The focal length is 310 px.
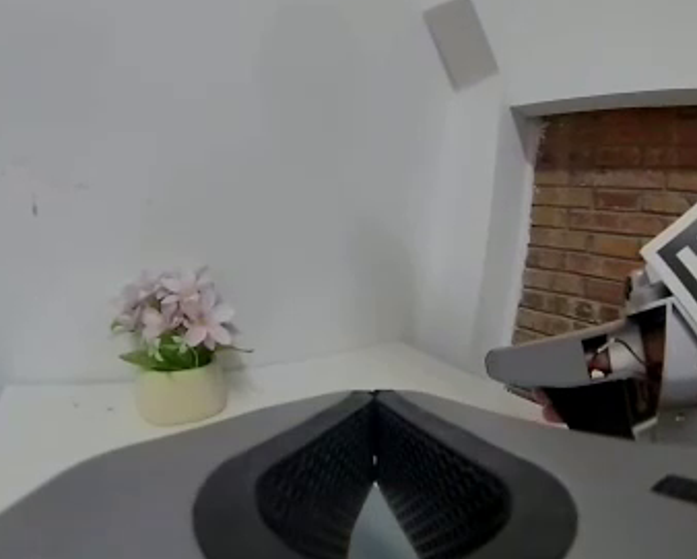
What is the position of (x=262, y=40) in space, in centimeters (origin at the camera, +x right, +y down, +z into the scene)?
(-16.4, -42.3, 45.3)

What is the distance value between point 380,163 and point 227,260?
393 mm

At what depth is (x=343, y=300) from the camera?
2.252 feet

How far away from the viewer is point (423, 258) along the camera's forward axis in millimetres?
823

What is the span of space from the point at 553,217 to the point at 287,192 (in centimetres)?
72.1

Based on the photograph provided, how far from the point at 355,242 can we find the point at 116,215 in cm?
45.2

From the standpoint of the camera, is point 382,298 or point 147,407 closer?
point 147,407

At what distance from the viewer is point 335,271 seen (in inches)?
25.90

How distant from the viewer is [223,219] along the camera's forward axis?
50.2 centimetres

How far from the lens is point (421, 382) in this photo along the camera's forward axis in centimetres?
61.2

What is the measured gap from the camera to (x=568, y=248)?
2.393ft

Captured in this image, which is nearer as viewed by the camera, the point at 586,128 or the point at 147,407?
the point at 147,407

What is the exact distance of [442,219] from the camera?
2.686 feet

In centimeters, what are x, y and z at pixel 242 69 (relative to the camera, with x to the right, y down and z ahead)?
(-19.1, -35.5, 45.0)

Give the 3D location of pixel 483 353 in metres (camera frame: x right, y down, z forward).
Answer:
(0.368, 0.213, 0.817)

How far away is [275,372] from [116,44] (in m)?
0.615

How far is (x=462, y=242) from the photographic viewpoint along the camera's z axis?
775 mm

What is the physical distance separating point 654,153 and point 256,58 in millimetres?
935

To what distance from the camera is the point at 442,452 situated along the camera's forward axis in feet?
0.248

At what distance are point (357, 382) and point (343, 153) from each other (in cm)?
45.6

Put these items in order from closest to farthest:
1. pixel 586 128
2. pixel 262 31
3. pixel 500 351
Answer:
pixel 500 351 → pixel 262 31 → pixel 586 128

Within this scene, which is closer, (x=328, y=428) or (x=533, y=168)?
(x=328, y=428)

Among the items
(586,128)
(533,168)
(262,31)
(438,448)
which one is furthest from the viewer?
(533,168)
